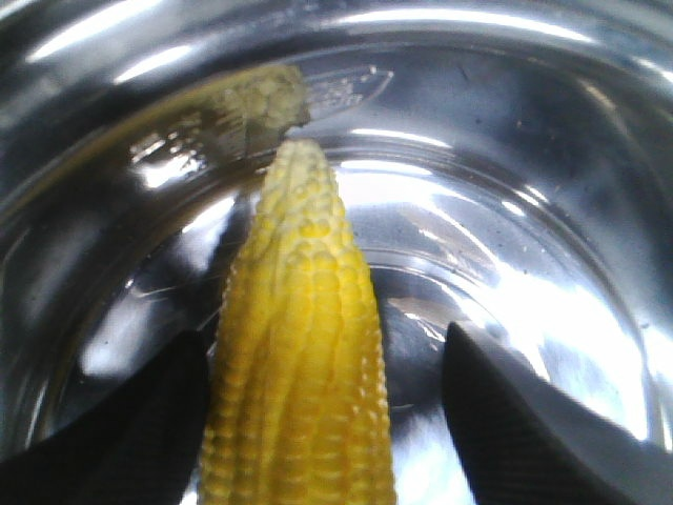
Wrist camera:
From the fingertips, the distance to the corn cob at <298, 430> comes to 0.025 m.
